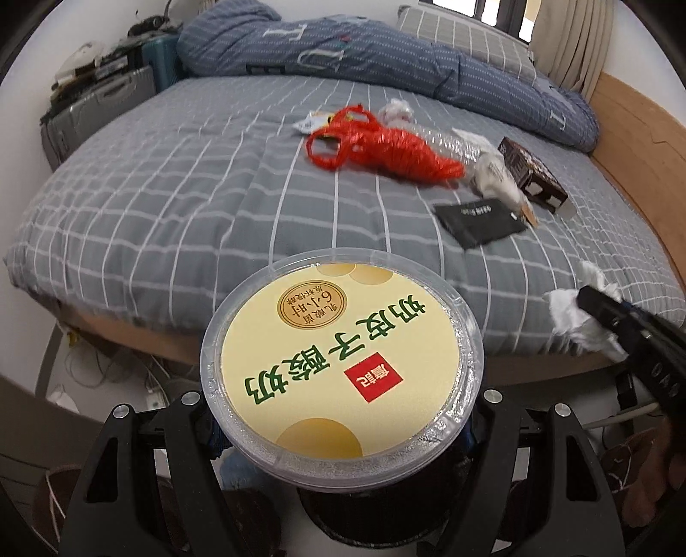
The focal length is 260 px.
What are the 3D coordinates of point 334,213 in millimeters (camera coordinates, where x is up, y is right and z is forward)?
(60, -6, 226)

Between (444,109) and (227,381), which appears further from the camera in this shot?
(444,109)

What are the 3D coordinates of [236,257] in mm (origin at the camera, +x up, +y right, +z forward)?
(19, -84, 201)

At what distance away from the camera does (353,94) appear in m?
0.577

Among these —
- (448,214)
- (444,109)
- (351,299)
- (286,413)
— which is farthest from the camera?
(444,109)

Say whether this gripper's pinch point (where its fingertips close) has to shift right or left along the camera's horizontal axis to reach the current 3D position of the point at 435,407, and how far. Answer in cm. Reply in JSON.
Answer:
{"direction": "right", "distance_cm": 2.5}

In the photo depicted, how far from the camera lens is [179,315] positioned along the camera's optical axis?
8.02 inches

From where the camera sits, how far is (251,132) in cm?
33.2

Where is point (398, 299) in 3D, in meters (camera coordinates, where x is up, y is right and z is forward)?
(-0.006, 0.019, 0.084)

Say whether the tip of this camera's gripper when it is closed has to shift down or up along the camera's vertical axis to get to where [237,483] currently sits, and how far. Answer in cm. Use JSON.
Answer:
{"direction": "down", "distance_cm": 40.7}

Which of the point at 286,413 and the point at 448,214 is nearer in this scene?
the point at 286,413

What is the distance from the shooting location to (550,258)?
9.10 inches

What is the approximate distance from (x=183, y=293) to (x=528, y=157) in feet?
1.712

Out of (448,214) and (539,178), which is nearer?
(448,214)

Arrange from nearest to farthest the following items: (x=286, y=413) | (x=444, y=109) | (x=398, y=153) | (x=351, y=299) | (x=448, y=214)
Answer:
(x=286, y=413)
(x=351, y=299)
(x=448, y=214)
(x=398, y=153)
(x=444, y=109)

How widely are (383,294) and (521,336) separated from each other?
21.3 centimetres

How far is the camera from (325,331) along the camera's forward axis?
0.252 ft

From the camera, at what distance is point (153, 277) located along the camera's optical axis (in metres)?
0.195

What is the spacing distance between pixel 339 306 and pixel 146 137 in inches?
19.97

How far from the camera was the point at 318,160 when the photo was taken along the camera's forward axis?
269 mm

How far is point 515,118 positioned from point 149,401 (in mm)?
1518

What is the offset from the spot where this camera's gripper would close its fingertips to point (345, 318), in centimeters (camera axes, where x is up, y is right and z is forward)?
(2.3, 0.2, -5.1)

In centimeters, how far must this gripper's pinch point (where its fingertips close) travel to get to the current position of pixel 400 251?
11.3

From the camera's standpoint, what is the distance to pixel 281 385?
0.214 feet

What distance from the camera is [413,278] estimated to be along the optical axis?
9.0cm

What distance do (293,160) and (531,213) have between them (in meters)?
0.310

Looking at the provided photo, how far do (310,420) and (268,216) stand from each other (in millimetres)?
188
